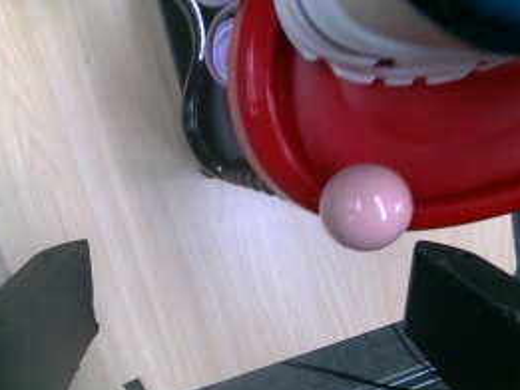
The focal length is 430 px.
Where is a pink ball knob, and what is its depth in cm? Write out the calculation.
Position in the image: (365, 205)
Opposite edges: (334, 175), (398, 238)
Span in pixels = sqrt((398 - 334)**2 + (238 - 175)**2) = 90 px
Real span ~ 3.1 cm
Distance = focal length * real span / span in pixels = 430 * 3.1 / 90 = 14.8 cm
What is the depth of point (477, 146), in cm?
16.4
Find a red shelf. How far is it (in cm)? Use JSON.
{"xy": [487, 128], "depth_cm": 16.1}
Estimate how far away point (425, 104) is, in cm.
16.4
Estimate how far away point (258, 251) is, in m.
0.507
